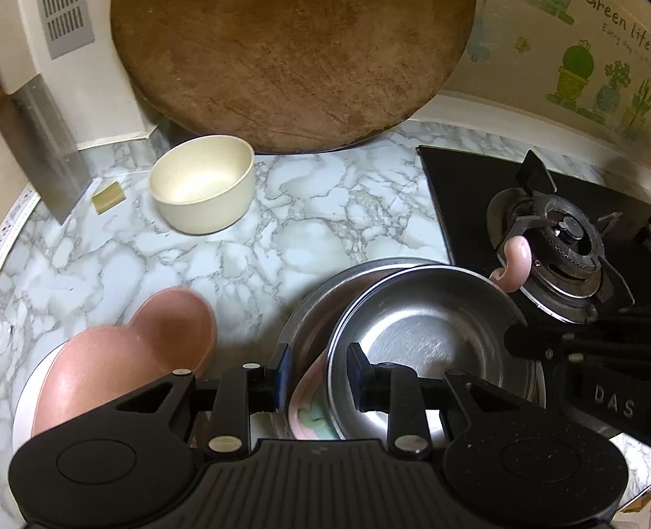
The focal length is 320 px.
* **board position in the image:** (293, 65)
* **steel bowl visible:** yep
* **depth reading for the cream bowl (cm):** 34.1
